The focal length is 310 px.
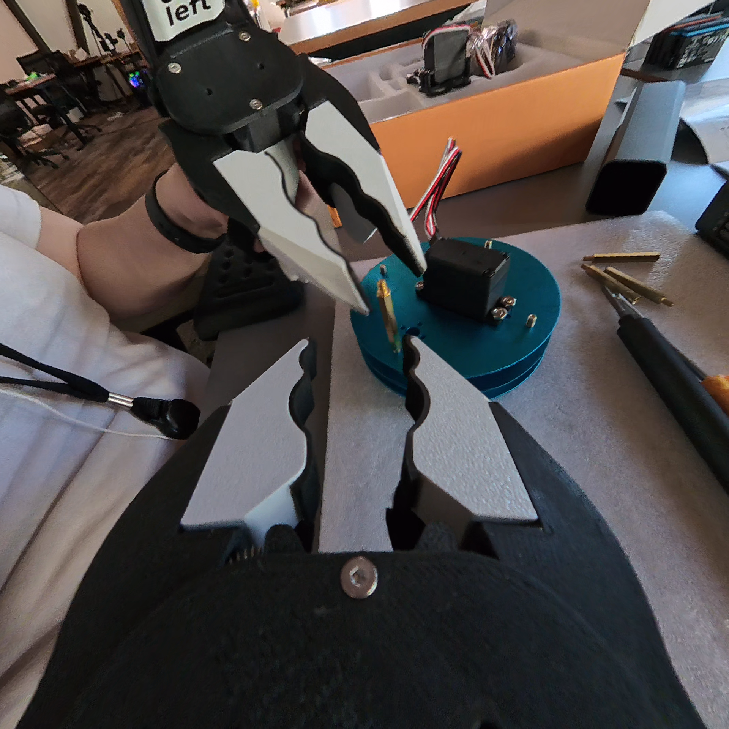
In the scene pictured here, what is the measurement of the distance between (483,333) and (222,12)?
0.677ft

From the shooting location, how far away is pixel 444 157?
173 millimetres

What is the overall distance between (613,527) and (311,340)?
6.19 inches

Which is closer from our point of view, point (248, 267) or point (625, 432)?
point (625, 432)

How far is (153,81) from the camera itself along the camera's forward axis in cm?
15.0

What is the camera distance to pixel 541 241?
10.34 inches

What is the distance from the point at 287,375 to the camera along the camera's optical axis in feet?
0.344

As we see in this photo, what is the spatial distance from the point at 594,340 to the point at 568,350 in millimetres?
18

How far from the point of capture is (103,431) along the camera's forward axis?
208mm

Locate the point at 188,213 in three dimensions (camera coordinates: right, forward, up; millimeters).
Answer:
(-124, 215, 107)

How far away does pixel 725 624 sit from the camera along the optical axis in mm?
112

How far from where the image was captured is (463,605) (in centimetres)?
4.7

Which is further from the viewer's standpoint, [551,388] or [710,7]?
[710,7]

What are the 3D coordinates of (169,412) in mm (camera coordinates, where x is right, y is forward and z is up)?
(-143, 224, -35)

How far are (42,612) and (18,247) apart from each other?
24.2 cm

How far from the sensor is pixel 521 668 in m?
0.041

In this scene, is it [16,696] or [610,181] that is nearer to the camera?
[16,696]

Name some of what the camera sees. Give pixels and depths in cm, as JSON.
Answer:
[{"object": "upright brass standoff", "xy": [387, 315], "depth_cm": 14.6}]
